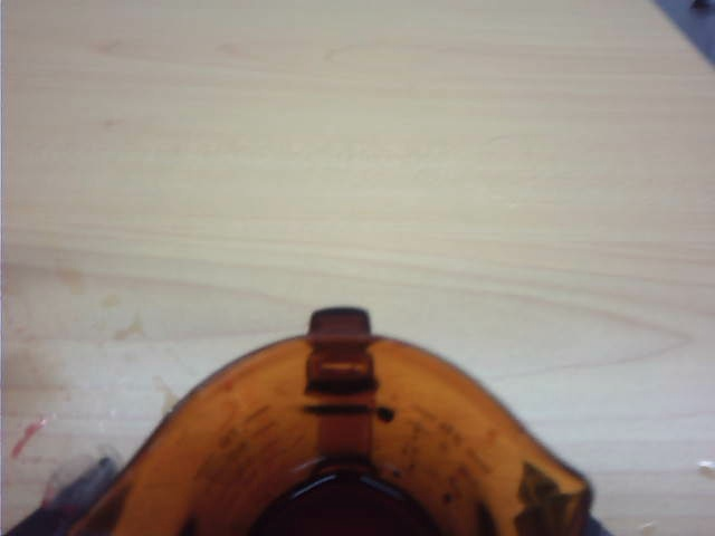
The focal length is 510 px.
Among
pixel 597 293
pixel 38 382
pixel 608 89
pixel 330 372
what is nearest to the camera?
pixel 330 372

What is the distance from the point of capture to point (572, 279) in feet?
0.586

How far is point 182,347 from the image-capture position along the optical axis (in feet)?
0.514

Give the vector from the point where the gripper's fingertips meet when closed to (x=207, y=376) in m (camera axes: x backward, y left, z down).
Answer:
(-0.054, 0.037, -0.005)

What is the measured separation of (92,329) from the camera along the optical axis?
0.527ft

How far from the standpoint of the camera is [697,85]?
10.81 inches

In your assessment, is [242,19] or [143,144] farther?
[242,19]

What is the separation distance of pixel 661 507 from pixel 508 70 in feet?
0.750

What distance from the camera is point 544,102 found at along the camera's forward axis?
0.853 ft

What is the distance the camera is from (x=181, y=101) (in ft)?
0.832

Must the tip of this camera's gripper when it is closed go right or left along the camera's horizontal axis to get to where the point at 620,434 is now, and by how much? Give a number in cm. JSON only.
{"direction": "right", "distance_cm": 7.9}

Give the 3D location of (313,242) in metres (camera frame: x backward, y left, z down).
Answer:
(-0.189, 0.019, -0.009)

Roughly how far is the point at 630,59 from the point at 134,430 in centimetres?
31.2

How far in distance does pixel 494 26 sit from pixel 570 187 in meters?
0.159

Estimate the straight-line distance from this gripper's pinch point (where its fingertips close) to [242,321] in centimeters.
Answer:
7.7

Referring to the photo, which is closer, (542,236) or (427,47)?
(542,236)

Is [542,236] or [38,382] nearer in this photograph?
[38,382]

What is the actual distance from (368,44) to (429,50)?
36 millimetres

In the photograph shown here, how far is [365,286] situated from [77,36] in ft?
0.832

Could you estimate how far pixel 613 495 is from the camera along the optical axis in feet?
0.424

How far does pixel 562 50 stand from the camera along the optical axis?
0.299 m

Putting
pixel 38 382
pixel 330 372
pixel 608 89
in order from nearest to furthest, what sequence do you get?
pixel 330 372 → pixel 38 382 → pixel 608 89

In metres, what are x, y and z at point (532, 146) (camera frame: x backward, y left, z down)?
(-0.233, -0.077, -0.055)

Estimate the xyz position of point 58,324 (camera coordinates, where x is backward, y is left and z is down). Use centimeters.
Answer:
(-16.2, 9.7, 1.8)

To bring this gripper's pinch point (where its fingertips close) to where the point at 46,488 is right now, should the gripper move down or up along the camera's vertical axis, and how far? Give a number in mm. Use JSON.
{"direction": "down", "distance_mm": 19}

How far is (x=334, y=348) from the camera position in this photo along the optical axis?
9.3cm

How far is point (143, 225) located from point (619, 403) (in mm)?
172
